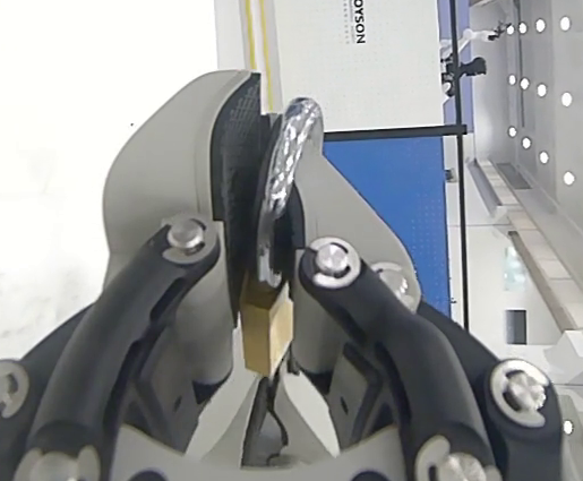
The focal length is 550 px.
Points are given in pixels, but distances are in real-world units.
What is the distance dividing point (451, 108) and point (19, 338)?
312.2 cm

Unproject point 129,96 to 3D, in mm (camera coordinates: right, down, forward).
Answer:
(-133, -116, 427)

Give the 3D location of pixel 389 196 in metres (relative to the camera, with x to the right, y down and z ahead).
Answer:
(0.609, -0.273, 3.387)

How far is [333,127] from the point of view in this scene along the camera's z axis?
3.32 metres

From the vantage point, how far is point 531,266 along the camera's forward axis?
311.30 inches

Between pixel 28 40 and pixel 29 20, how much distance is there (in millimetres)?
12

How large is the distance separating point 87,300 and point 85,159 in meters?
0.10

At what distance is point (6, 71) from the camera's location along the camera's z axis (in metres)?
0.29

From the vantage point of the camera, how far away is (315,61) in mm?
3182

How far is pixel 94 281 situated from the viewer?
0.40m

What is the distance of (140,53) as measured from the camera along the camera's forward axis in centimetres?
44.0

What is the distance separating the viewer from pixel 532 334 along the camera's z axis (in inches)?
299.45

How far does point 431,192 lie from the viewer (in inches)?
130.60

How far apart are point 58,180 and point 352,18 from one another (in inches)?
118.25

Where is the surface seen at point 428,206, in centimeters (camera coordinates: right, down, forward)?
(83.4, -20.8, 335.3)

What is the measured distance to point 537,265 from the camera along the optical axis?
7862 millimetres
